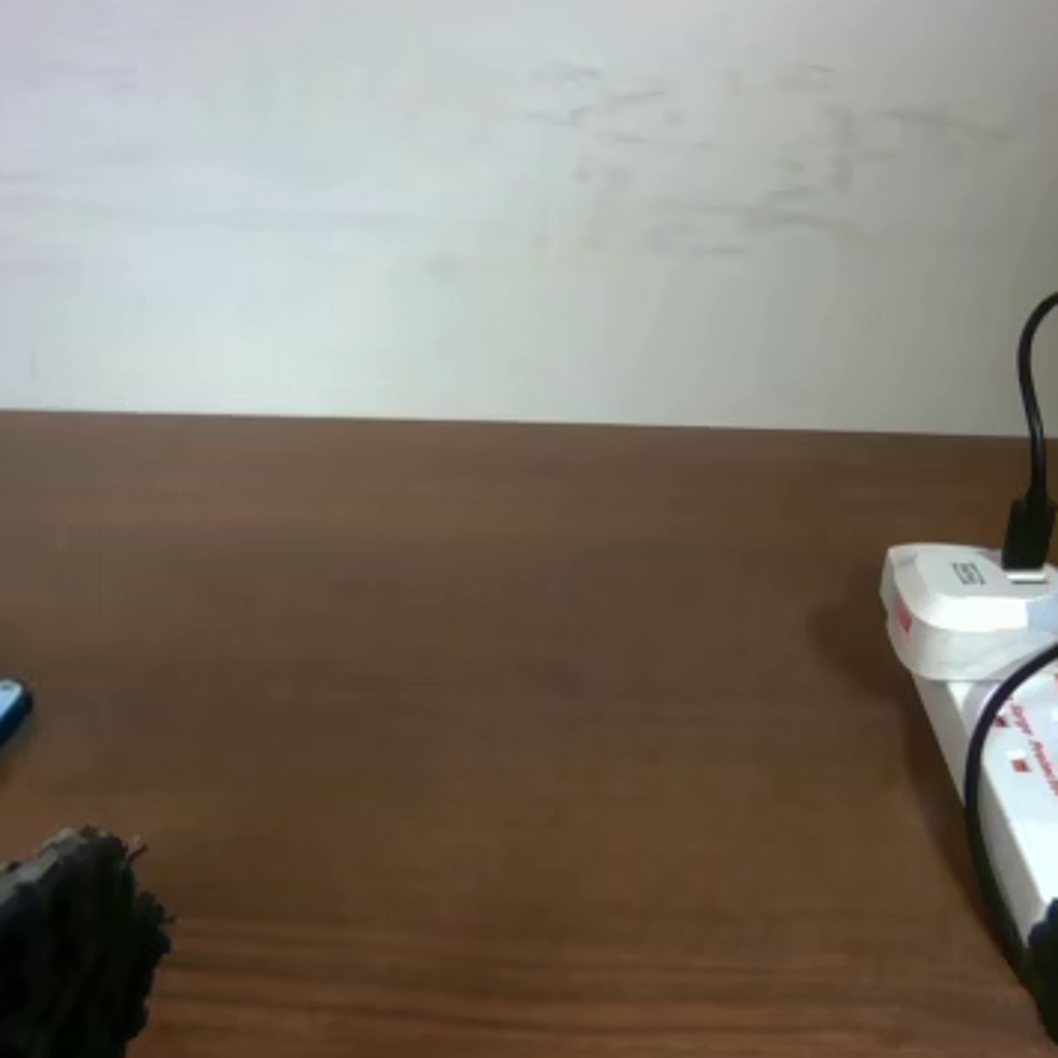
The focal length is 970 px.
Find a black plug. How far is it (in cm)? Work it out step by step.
Location: (1035, 511)
Opposite edges: (1021, 570), (1037, 491)
Apparent size = √((1037 - 1021)² + (570 - 491)²) = 81 px
Real size ≈ 3.0 cm
Depth = focal length × real size / apparent size = 970 × 3.0 / 81 = 35.9 cm
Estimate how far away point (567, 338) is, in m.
0.605
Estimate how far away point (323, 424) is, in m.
0.620
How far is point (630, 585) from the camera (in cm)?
46.1
